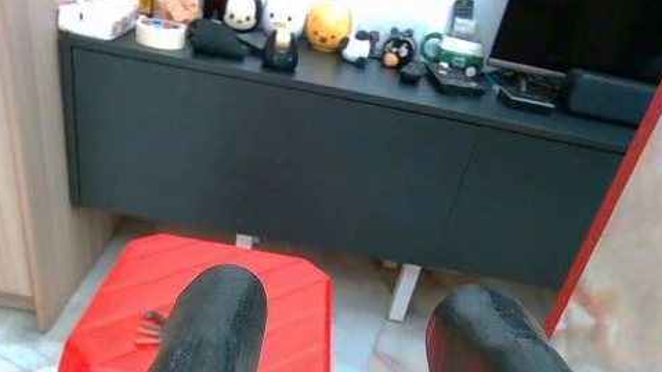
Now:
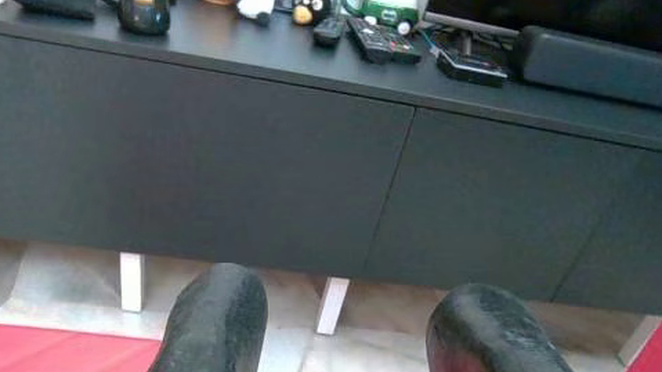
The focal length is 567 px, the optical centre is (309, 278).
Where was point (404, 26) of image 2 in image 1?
[471, 70]
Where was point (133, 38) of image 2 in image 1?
[270, 71]
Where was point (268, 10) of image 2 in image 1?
[365, 55]
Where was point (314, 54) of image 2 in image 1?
[400, 88]
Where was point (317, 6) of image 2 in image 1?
[402, 53]
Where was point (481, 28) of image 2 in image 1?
[535, 71]
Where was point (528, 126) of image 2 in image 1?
[569, 143]
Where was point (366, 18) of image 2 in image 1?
[441, 63]
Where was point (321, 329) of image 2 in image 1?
[392, 317]
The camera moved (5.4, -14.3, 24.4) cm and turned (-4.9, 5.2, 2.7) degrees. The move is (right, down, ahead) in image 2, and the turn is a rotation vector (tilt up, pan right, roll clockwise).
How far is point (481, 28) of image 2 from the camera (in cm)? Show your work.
Same point in image 1: (535, 71)
Lens distortion: small
With the camera's turn undone = (535, 71) rotated by (4.9, -5.2, -2.7) degrees = (473, 12)
Parallax in y = 12 − 28 = -16 px
Pixels from centre = 12 − 278 = -266 px
Depth = (focal length × move down − pixels from centre × move ahead) / parallax = (567 × (-14.3) − (-266) × 24.4) / (-16) = (-8108.1 − (-6490.4)) / (-16) = -1617.7 / (-16) = 101.1 cm
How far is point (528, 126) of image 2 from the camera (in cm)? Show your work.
Same point in image 1: (569, 143)
Lens distortion: small
With the camera's turn undone = (569, 143) rotated by (4.9, -5.2, -2.7) degrees = (507, 86)
Parallax in y = 86 − 126 = -40 px
Pixels from centre = 86 − 278 = -192 px
Depth = (focal length × move down − pixels from centre × move ahead) / parallax = (567 × (-14.3) − (-192) × 24.4) / (-40) = (-8108.1 − (-4684.8)) / (-40) = -3423.3 / (-40) = 85.6 cm
